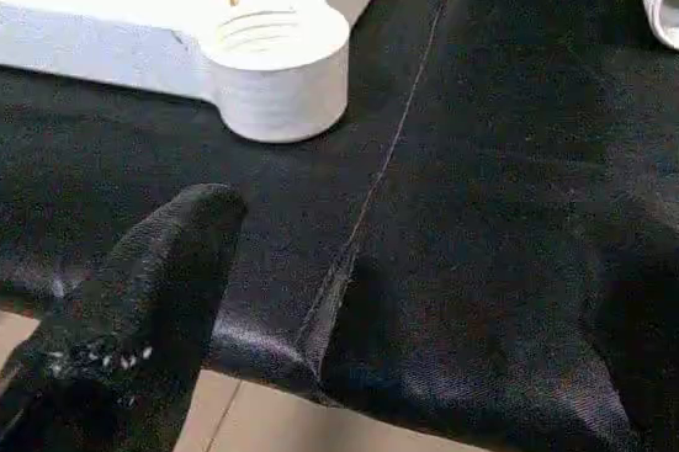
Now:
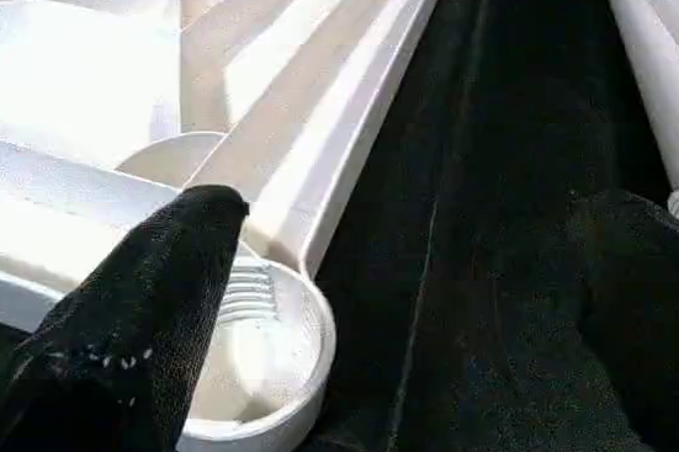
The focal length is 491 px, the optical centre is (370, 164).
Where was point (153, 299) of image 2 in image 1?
on the gripper
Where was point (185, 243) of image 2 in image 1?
on the gripper
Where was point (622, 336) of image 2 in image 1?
on the gripper
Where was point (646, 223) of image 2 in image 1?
on the gripper
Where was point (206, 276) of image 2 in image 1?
on the gripper
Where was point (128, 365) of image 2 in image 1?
on the gripper
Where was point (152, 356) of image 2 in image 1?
on the gripper
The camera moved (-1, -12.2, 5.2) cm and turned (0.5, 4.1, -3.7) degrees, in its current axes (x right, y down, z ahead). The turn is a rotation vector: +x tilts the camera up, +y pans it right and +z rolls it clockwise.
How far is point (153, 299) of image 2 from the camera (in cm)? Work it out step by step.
In image 1: it moves with the camera, so can't triangulate
Estimated depth ≈ 7.0 cm
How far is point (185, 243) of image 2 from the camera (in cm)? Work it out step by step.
In image 1: it moves with the camera, so can't triangulate
Estimated depth ≈ 8.1 cm
